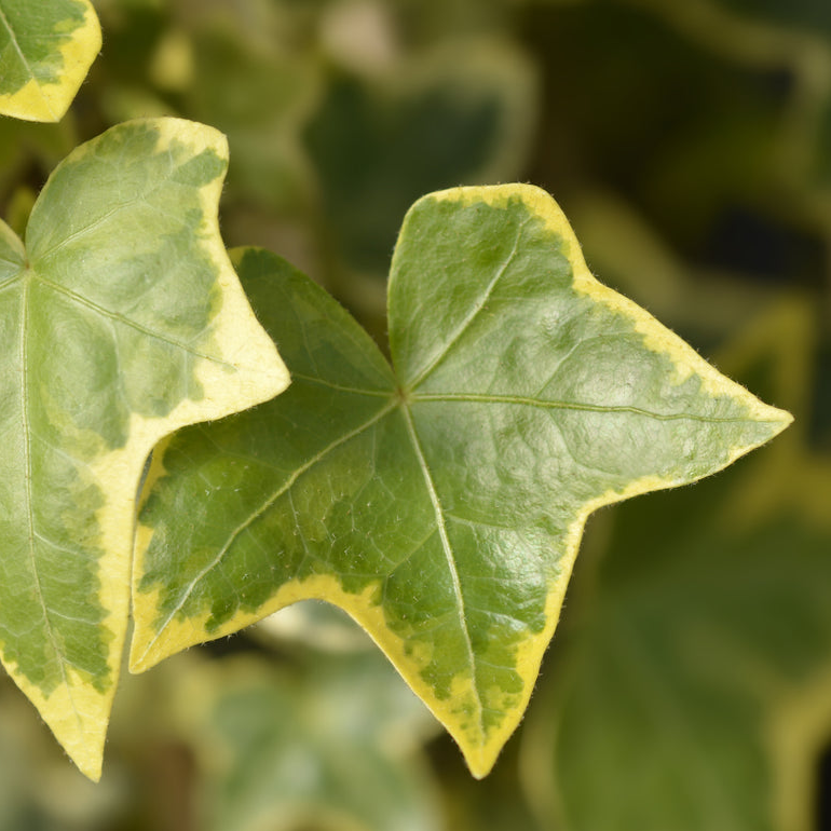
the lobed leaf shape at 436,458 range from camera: 5 inches
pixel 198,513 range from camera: 5 inches
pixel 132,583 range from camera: 5 inches
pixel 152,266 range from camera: 5 inches
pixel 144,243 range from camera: 5 inches
